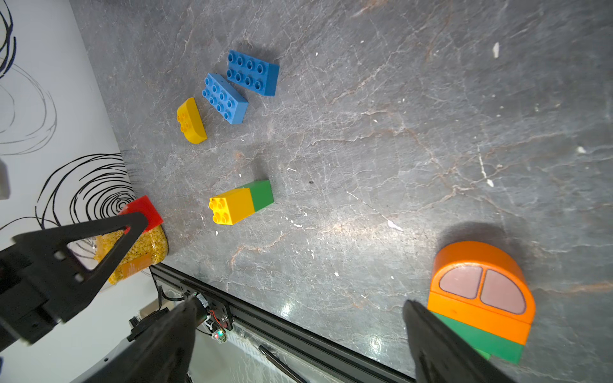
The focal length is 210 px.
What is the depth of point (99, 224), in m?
0.187
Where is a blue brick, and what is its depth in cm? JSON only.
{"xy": [222, 96], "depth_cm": 28.2}
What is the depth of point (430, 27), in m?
0.166
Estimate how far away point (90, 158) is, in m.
0.577
